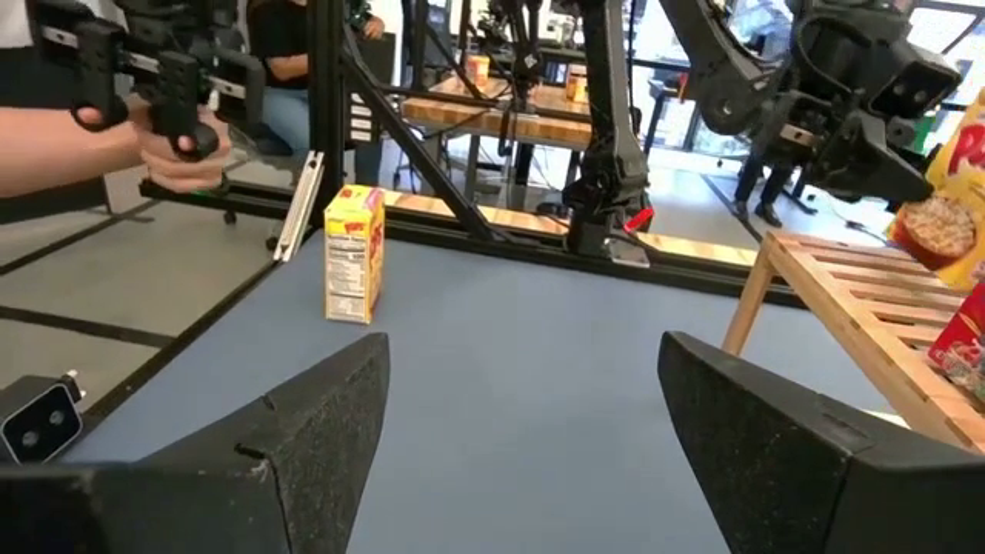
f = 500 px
The sideways direction that takes the gripper away from the yellow box at (354,213) is right.
Horizontal move in the image needed to bring the red cereal box at (956,353) to the yellow box at (354,213): left.
Considering only the image's vertical axis, the way the yellow box at (354,213) lies from the red cereal box at (956,353) is up.
In terms of distance from the viewer, the red cereal box at (956,353) is, compared with the yellow box at (354,213), closer.
